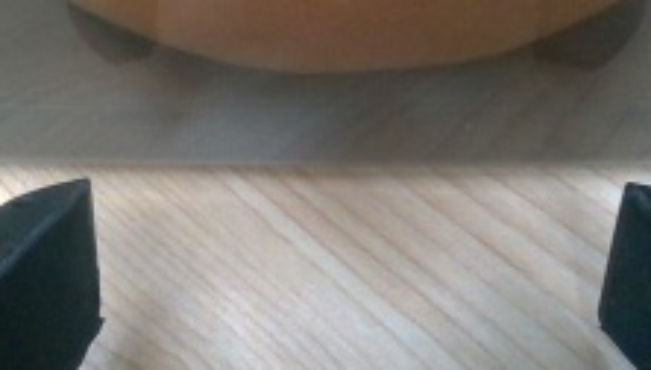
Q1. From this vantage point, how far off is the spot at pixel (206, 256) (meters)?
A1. The camera is 0.114 m from the spot at pixel (206, 256).

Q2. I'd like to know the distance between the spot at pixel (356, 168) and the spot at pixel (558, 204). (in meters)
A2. That's roughly 0.038 m.

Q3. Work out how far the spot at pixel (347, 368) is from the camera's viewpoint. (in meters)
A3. It's 0.104 m away.

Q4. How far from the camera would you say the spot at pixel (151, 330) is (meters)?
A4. Estimated at 0.107 m.

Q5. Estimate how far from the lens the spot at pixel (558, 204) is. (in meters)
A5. Approximately 0.120 m.

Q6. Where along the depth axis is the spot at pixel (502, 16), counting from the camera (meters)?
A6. Roughly 0.086 m from the viewpoint.

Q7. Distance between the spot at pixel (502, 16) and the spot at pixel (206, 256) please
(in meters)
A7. Approximately 0.064 m.

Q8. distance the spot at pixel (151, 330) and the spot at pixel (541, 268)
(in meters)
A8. They're about 0.068 m apart.

